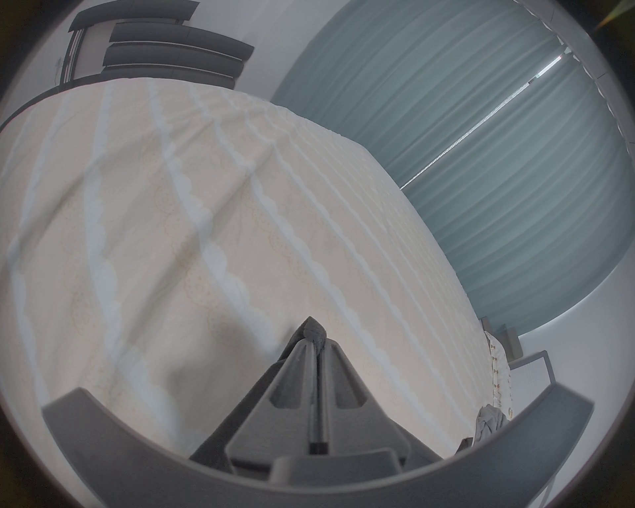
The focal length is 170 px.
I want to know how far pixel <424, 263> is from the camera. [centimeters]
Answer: 42.9 centimeters
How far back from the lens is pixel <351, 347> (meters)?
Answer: 0.143 meters
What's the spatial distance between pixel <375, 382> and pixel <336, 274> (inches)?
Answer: 4.6 inches
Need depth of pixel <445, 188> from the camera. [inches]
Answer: 38.4 inches
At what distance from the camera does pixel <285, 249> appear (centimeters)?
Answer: 15.4 centimeters
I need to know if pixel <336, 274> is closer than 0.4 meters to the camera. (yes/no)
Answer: Yes
